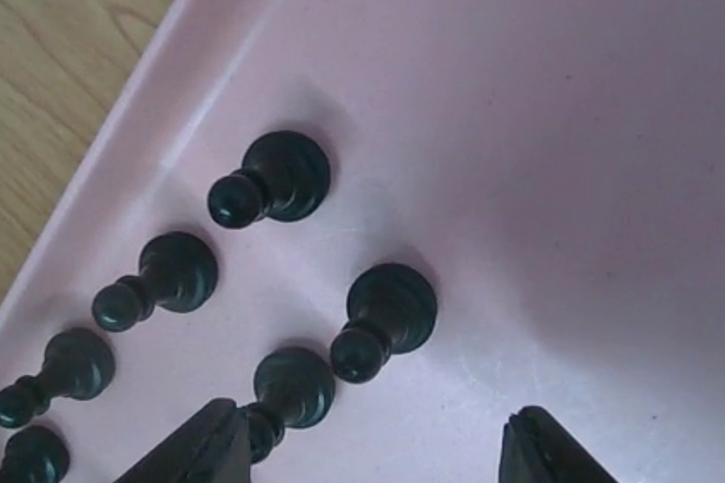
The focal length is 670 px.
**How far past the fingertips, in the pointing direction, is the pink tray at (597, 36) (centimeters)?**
About 3 cm

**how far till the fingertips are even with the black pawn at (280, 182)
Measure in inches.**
About 1 in

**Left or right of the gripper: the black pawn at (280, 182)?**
Left

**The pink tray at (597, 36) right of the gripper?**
Yes

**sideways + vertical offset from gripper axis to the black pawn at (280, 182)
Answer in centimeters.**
2 cm left, 3 cm up

